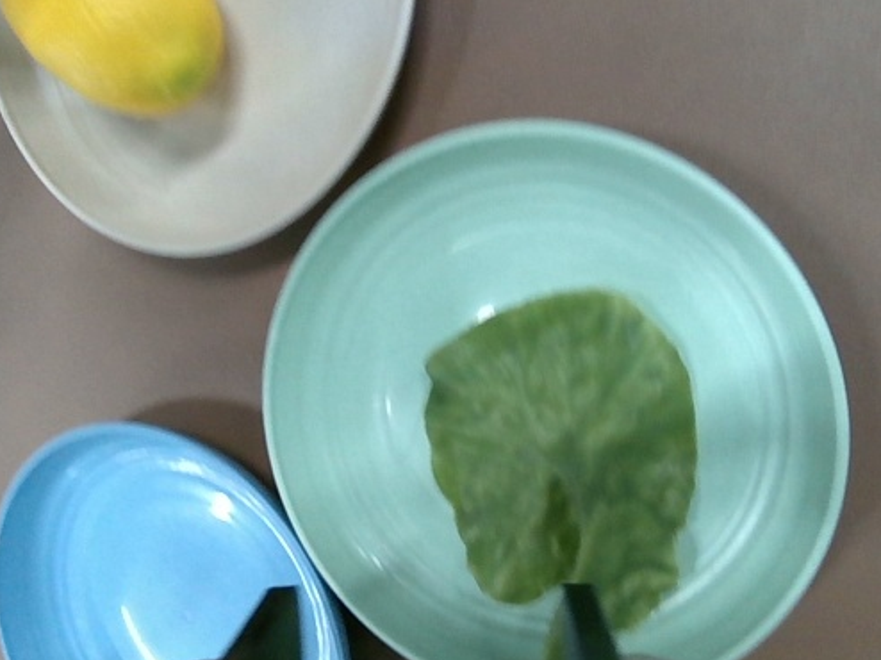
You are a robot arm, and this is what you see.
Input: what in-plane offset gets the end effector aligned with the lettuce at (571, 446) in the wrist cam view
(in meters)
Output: 0.04 metres right and 0.02 metres up
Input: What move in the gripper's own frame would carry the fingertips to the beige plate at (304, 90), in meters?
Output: 0.05 metres left, 0.15 metres up and 0.11 metres forward
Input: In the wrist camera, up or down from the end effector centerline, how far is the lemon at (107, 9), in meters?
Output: 0.16 metres up
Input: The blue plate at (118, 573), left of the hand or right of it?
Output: left
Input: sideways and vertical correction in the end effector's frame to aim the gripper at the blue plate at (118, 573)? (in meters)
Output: 0.16 metres left and 0.06 metres down
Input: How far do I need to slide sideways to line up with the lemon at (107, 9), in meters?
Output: 0.11 metres left
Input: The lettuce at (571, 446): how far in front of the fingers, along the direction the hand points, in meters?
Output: about 0.07 metres
